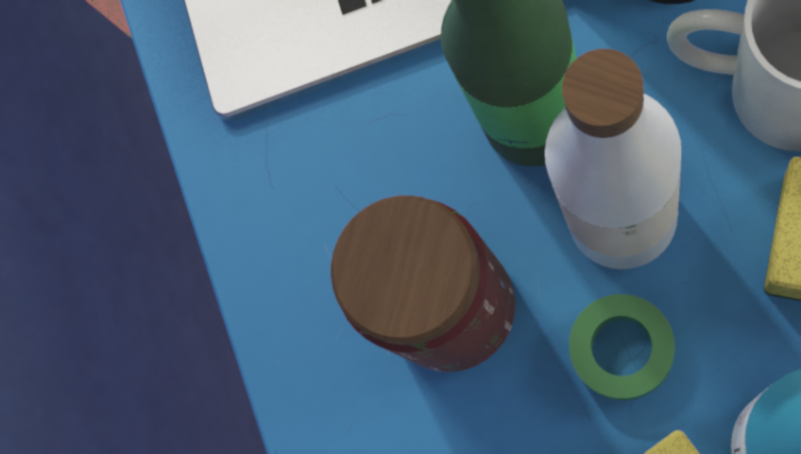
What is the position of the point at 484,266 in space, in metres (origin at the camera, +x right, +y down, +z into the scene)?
(0.039, 0.018, 0.559)

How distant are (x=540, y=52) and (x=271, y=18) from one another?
239mm

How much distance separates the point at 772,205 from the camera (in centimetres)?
65.1

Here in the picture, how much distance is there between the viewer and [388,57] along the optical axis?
2.310 feet

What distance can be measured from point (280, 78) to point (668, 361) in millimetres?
279

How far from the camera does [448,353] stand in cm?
58.6

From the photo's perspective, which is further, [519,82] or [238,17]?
[238,17]

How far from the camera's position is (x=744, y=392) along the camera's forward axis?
0.634 meters

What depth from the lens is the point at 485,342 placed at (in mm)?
620

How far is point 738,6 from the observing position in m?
0.677

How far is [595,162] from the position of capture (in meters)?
0.495

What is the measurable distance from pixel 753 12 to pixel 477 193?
184 millimetres

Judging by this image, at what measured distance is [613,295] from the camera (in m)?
0.640

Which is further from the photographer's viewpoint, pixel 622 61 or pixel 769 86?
pixel 769 86

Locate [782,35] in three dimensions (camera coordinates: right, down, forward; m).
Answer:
(0.212, -0.106, 0.664)

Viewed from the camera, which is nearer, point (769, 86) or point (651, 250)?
point (769, 86)
